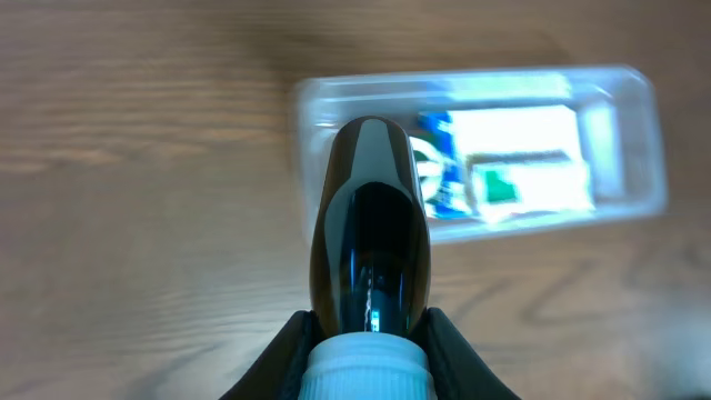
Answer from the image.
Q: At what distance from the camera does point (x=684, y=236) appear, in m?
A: 0.443 meters
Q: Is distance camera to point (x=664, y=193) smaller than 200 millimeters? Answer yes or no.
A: no
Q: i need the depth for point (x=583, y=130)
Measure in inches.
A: 14.8 inches
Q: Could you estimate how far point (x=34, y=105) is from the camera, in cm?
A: 32.0 centimeters
